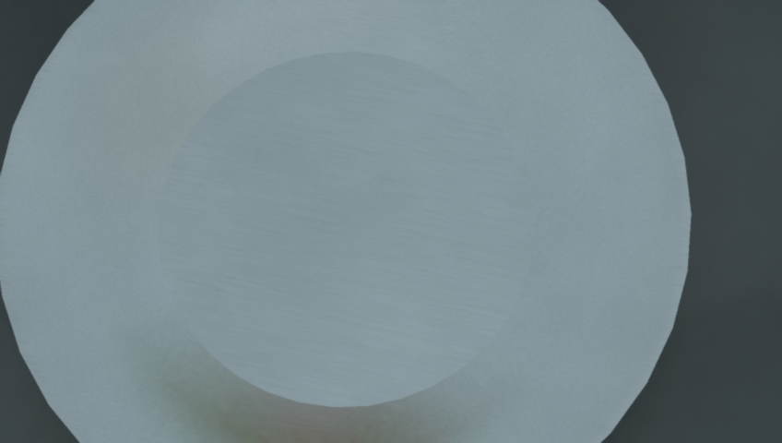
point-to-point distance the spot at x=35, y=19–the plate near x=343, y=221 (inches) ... 5
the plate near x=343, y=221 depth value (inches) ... 15
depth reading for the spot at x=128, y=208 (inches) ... 15
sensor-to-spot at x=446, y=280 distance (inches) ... 15
